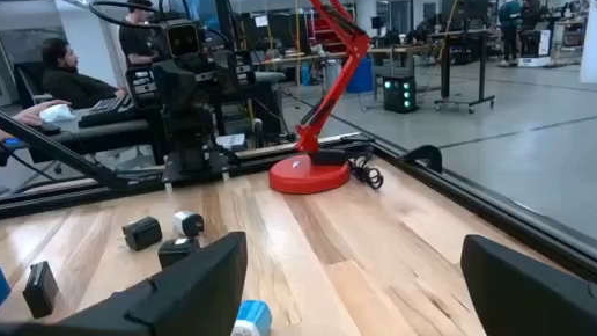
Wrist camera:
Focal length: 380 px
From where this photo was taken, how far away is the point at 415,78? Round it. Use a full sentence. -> From the lens, the point at 415,78 is about 17 feet away.
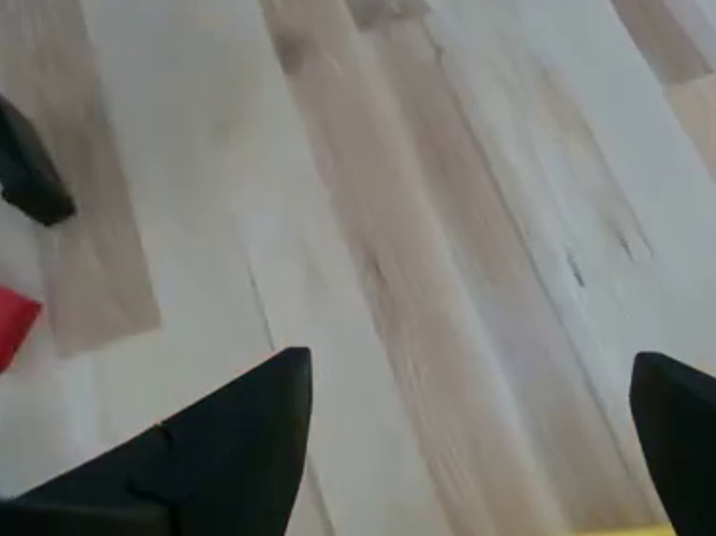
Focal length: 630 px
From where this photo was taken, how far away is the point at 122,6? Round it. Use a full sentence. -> From the lens, the point at 122,6 is about 1 foot away.
